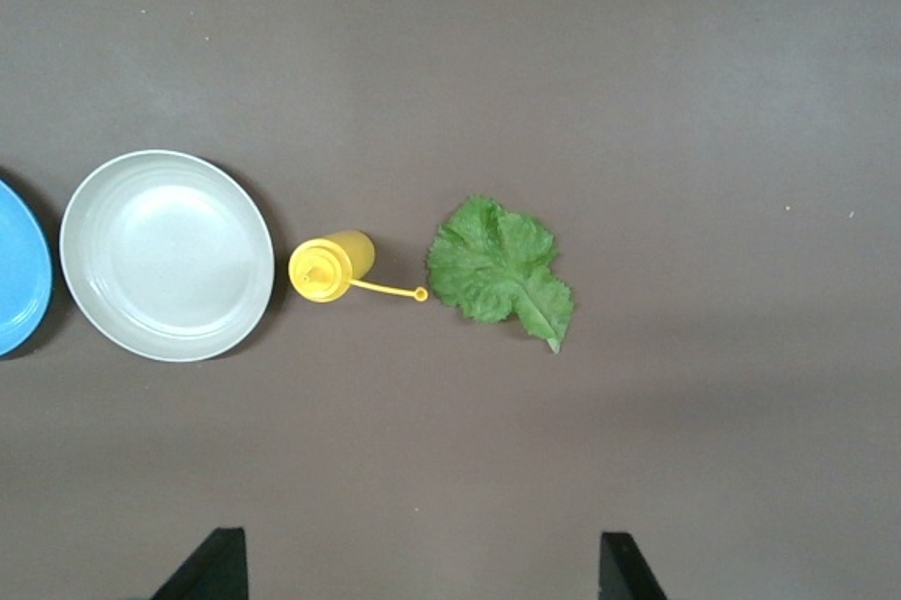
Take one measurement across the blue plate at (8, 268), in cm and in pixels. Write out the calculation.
Real size: about 15.3 cm
Opposite edges: (8, 187), (8, 351)
Size in pixels = 351 - 187 = 164 px
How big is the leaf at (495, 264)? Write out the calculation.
Real size: about 14.4 cm
Opposite edges: (436, 238), (571, 298)
Size in pixels = sqrt((571 - 436)^2 + (298 - 238)^2) = 148 px
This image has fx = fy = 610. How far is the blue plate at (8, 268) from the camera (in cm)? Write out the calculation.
Depth = focal length * real size / size in pixels = 610 * 15.3 / 164 = 56.9 cm
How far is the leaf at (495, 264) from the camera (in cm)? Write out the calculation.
Depth = focal length * real size / size in pixels = 610 * 14.4 / 148 = 59.4 cm
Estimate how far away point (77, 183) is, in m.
0.567
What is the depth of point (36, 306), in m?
0.566
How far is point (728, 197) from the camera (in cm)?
58.3
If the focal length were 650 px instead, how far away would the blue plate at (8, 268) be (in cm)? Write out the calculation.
Depth = focal length * real size / size in pixels = 650 * 15.3 / 164 = 60.6 cm
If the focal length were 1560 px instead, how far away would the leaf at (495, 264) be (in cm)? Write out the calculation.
Depth = focal length * real size / size in pixels = 1560 * 14.4 / 148 = 151.8 cm
